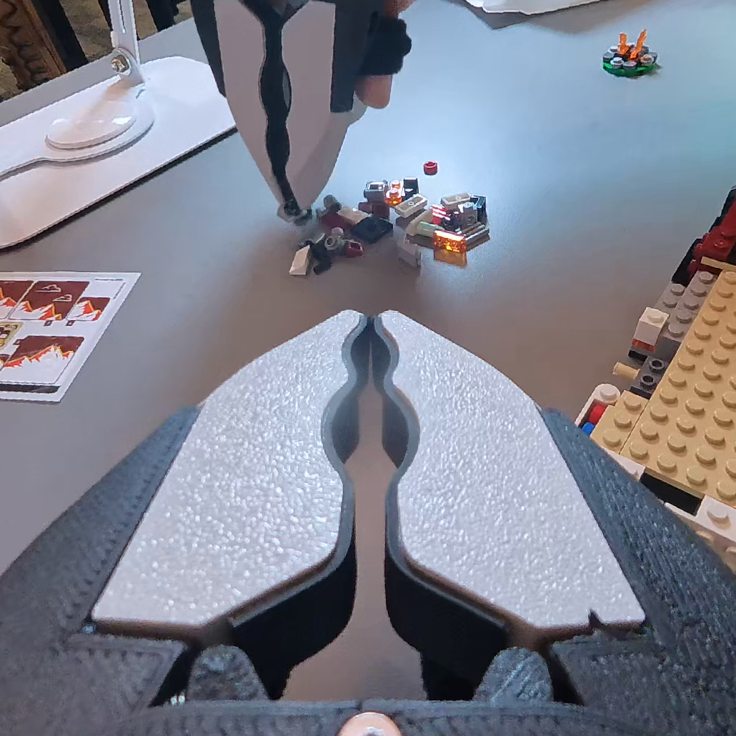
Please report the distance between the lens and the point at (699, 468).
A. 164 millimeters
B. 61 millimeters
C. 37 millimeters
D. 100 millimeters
A.
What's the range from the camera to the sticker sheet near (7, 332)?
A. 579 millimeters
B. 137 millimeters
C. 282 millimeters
C.
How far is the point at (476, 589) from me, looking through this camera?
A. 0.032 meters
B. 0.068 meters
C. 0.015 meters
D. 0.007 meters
B.
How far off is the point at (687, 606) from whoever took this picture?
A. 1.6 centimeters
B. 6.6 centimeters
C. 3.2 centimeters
B.
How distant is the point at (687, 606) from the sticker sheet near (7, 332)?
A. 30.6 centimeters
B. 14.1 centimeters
A.
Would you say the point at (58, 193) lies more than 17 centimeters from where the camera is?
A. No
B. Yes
B.
